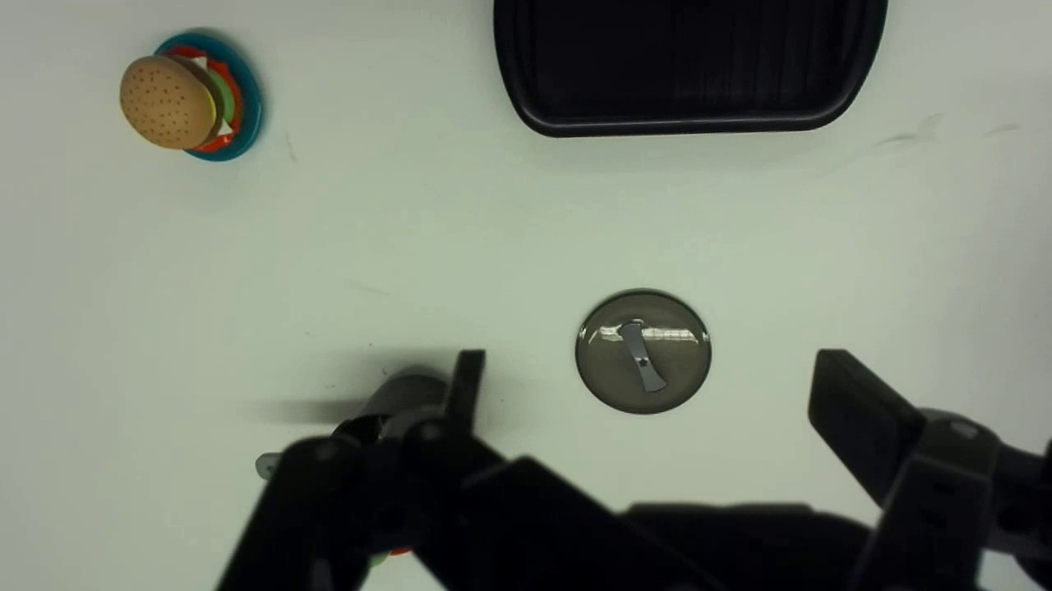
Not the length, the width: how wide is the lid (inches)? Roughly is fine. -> 5
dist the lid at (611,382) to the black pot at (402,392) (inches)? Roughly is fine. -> 7
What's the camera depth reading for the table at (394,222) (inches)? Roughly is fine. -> 20
